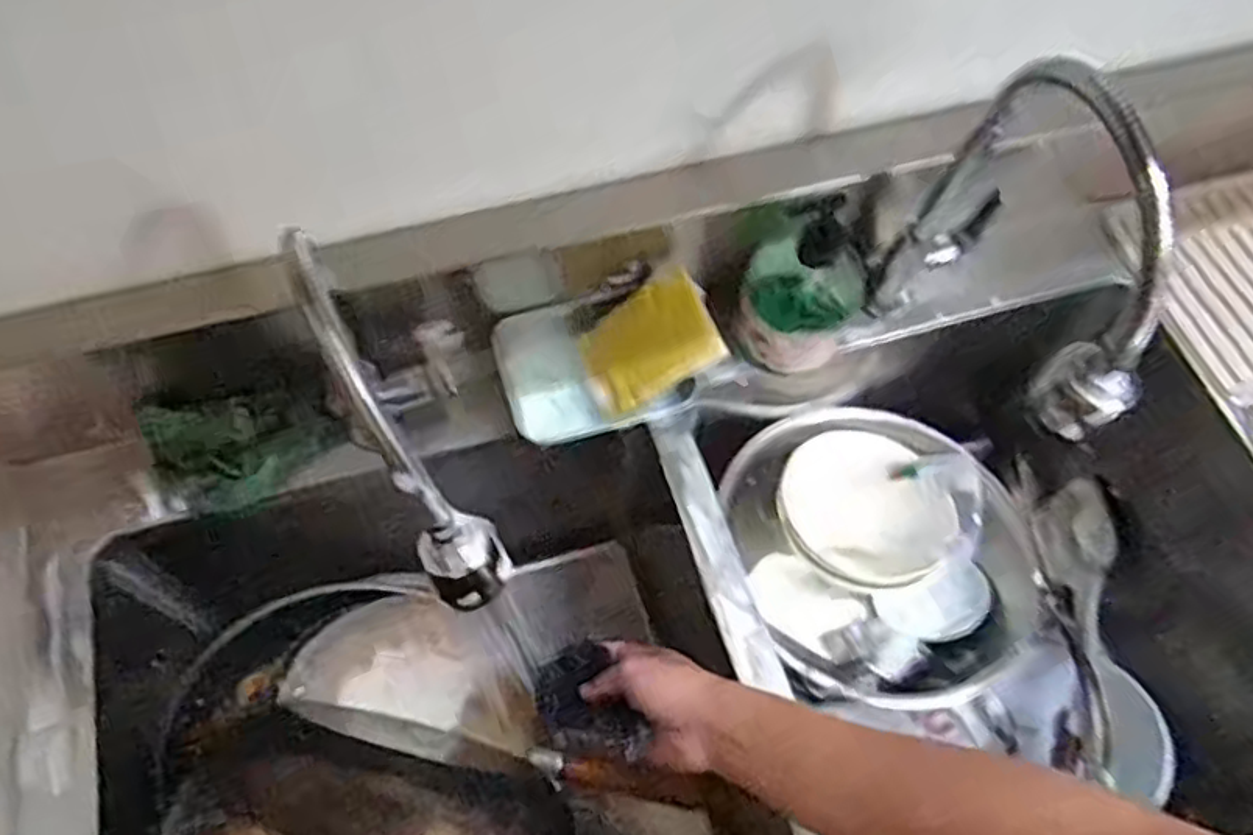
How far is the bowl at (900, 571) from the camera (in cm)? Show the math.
Edge pixels: (839, 408), (941, 725)
Actual size ~ 29.1 cm
Apparent size = sqrt((941 - 839)**2 + (725 - 408)**2) = 333 px
Focal length ~ 880 px
Depth = focal length * actual size / apparent size = 880 * 29.1 / 333 = 76.9 cm
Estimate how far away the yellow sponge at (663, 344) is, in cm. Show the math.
Edge pixels: (588, 384), (708, 309)
Actual size ~ 10.2 cm
Apparent size = sqrt((708 - 588)**2 + (384 - 309)**2) = 142 px
Depth = focal length * actual size / apparent size = 880 * 10.2 / 142 = 63.2 cm
